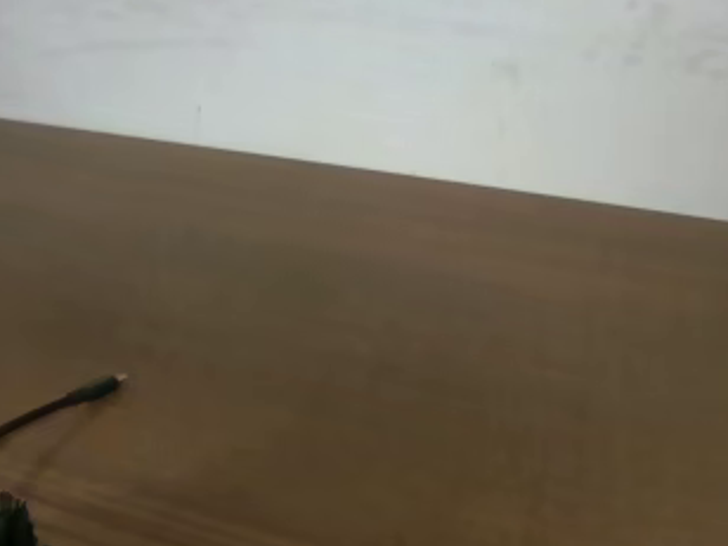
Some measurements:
**Checking: how far is the surface at (360,492) from my camera right now in millimeters?**
Around 333 millimeters.

**which one is more distant the surface at (483,213) or the surface at (112,348)**
My answer is the surface at (483,213).

**What's the depth of the white wall at (417,3) in this frame in millimeters?**
I'd say 572 millimeters.

**Estimate the distance from the camera to the surface at (150,173). I need it in millimeters.**
Roughly 634 millimeters.

**Which one is more in the foreground, the surface at (341,81) or the surface at (476,445)?**
The surface at (476,445) is nearer the lens.

**camera to the surface at (147,313) distance pls
I need it in millimeters.**
Estimated at 454 millimeters.

**Please compute the straight-line distance between the surface at (360,492) and the white wall at (417,3). I need it in millimeters.**
roughly 384 millimeters

**If I drew a straight line from the surface at (476,445) to the surface at (483,213), how long would it be in millimeters?**
approx 256 millimeters

